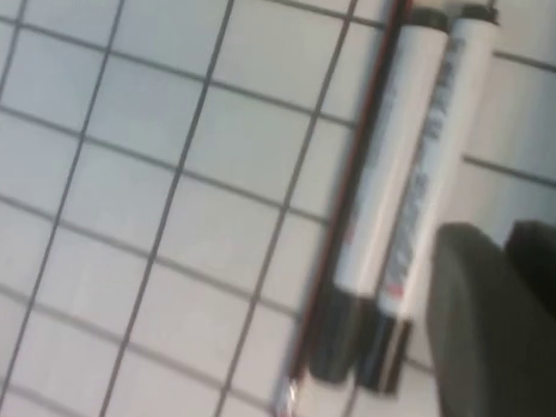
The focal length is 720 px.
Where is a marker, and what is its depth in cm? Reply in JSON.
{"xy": [457, 93], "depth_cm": 25.7}
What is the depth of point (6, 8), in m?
0.34
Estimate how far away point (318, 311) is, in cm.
28.0
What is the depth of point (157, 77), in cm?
30.9
